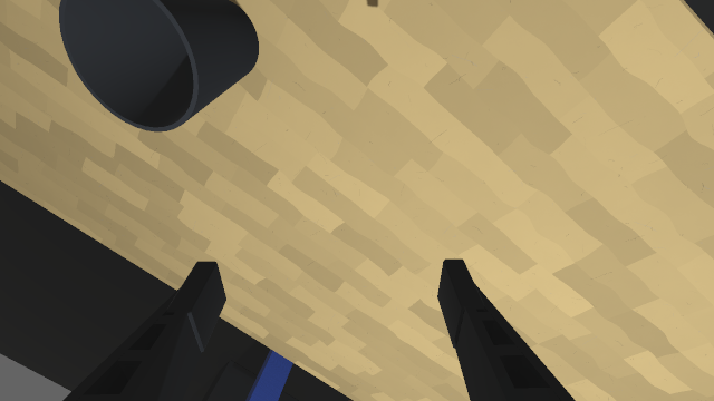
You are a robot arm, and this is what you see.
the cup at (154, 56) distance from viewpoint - 240 mm.
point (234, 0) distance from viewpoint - 250 mm.
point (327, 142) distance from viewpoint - 296 mm.
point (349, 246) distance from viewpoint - 356 mm.
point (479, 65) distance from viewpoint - 237 mm.
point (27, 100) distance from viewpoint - 347 mm.
